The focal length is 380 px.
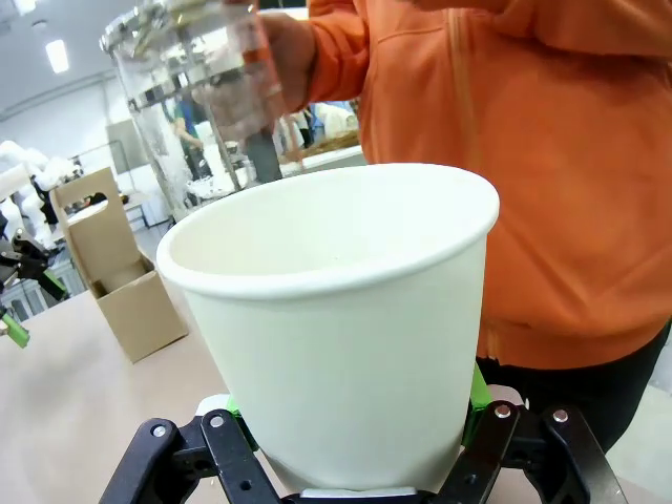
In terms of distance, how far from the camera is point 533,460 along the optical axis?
0.304 ft

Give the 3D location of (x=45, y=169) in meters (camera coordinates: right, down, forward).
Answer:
(-1.651, -0.518, 1.684)

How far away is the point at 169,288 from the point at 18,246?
0.282 metres

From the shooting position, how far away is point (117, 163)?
5.331 m

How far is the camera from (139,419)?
12.23 inches

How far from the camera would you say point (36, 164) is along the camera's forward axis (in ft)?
5.744

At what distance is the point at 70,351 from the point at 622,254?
650 millimetres

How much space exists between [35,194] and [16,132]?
12.768 feet

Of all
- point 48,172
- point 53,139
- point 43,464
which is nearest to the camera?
point 43,464

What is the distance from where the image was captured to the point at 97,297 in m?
0.398

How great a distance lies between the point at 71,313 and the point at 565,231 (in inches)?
29.67

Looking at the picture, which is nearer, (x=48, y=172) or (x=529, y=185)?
(x=529, y=185)

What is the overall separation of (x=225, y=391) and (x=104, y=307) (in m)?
0.176

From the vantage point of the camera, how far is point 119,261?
1.506ft

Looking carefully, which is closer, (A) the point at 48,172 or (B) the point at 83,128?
(A) the point at 48,172

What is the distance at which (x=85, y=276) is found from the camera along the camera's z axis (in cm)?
40.5

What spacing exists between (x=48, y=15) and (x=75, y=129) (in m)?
3.035

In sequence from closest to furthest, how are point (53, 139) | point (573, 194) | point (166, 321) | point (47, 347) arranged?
point (573, 194)
point (166, 321)
point (47, 347)
point (53, 139)

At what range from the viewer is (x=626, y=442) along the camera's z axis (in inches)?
33.90

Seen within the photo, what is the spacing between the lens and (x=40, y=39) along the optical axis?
2533 mm

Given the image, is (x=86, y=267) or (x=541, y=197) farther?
(x=86, y=267)

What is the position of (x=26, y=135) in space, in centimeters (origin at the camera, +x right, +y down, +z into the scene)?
(-484.4, -195.3, 433.6)

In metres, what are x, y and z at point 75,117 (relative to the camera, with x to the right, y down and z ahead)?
(-4.129, -2.273, 4.750)
